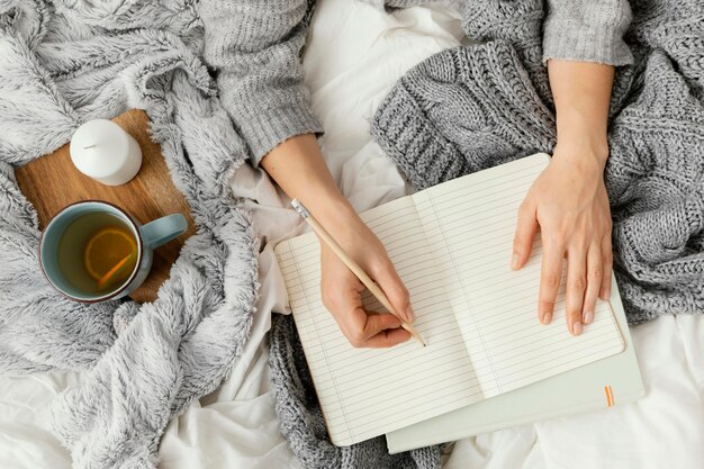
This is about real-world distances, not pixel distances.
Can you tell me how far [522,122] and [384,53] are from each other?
227 mm

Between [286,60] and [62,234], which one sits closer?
[62,234]

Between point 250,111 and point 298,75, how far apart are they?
0.31 feet

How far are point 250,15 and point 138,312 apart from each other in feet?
1.38

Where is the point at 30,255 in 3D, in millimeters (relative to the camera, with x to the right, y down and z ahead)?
(-427, 28, 779)

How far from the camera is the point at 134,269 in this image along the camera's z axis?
690mm

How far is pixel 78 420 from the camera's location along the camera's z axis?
723 millimetres

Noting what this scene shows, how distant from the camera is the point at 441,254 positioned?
769mm

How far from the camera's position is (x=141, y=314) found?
74cm

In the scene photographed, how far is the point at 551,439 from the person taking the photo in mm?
753

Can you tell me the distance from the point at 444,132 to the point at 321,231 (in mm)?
294

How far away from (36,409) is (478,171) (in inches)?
26.2

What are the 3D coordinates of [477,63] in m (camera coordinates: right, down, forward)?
(0.17, -0.24, 0.81)

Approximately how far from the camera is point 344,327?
0.71 meters

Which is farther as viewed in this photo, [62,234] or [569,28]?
[569,28]

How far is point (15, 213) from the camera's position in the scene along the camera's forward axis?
0.78 m

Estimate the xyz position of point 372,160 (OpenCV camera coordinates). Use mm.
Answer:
(30, -107, 847)

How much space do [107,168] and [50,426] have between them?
0.33 metres

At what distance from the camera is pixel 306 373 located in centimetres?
79

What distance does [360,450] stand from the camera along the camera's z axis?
0.74 meters
